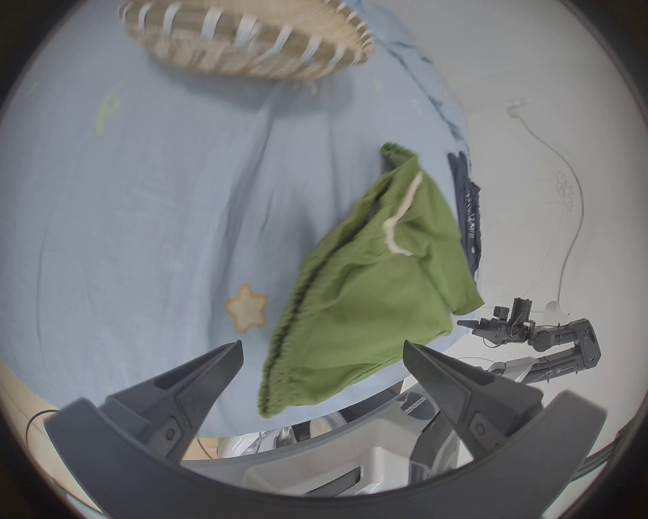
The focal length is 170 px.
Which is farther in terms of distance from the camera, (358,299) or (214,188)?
(358,299)

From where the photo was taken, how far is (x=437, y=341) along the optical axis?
0.380m

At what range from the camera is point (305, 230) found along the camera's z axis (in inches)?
6.35

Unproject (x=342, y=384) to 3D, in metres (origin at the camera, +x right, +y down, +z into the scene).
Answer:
(0.020, 0.138, 0.168)

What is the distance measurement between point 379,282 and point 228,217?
0.576 ft

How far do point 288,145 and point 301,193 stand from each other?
0.164 feet

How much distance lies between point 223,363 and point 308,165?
6.85 inches

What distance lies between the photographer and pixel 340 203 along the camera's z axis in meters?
0.186

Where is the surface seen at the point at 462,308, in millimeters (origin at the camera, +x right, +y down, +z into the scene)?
(391, 137, 404)

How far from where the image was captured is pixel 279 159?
144mm

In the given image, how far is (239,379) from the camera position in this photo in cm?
12.1

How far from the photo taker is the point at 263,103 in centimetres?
12.9

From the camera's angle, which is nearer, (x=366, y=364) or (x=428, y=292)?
(x=366, y=364)

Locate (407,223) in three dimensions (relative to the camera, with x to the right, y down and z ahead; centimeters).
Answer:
(11.7, -5.1, 22.9)

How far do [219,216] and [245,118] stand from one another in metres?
0.094

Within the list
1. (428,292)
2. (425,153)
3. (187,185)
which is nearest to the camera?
(187,185)

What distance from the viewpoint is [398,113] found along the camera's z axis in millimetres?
281

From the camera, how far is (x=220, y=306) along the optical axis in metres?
0.117

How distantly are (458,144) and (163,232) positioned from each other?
3.768 ft

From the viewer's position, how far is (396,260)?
0.756 feet

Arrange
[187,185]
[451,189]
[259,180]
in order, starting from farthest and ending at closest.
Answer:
[451,189], [259,180], [187,185]

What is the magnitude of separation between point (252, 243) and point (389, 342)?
19.9cm

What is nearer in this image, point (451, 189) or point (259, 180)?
point (259, 180)
